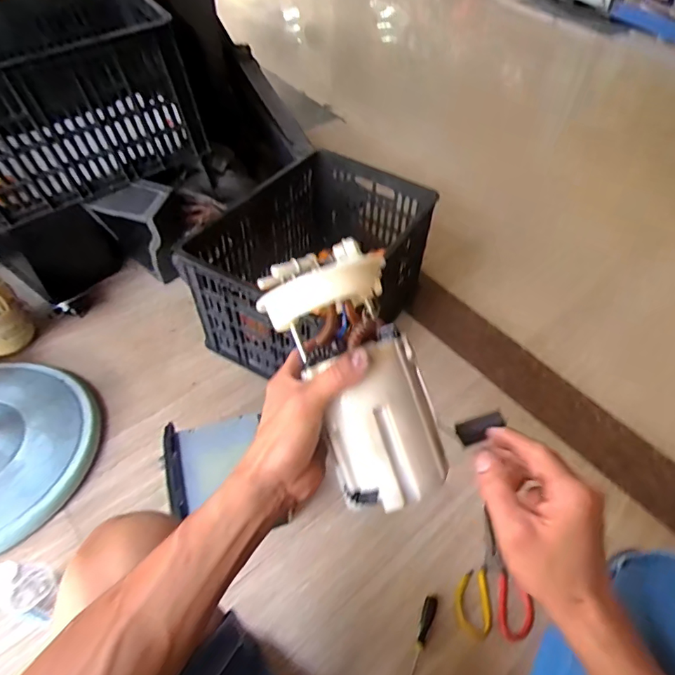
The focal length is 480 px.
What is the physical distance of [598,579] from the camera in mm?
311

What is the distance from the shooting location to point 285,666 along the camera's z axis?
719mm

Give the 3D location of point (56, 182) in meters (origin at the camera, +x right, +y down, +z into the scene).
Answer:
(-0.537, -0.303, 1.001)

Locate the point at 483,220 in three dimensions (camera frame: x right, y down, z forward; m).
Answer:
(0.454, -0.361, 1.416)

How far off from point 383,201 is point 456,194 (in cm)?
42.6

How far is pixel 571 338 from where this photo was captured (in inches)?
45.98

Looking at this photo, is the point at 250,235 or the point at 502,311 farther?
the point at 502,311

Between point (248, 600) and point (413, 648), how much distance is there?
0.27 metres

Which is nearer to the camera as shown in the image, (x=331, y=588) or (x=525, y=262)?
(x=331, y=588)

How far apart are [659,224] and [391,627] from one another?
1421 mm

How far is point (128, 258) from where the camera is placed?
3.951 feet

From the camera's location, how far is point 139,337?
1116mm

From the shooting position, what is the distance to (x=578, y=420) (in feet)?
3.34

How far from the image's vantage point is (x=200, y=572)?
1.160 feet

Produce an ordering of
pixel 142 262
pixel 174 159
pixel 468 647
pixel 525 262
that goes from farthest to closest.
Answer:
pixel 525 262, pixel 142 262, pixel 174 159, pixel 468 647

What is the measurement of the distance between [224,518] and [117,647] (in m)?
0.09

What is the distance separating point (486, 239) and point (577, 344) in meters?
0.41

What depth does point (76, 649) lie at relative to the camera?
328mm

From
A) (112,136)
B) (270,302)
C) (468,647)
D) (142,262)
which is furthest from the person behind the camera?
(142,262)

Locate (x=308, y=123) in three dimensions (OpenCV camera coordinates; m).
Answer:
(-0.095, -0.773, 1.727)

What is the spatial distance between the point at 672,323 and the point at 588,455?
490mm

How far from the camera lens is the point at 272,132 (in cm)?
149.9

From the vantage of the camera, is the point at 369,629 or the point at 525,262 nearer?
the point at 369,629
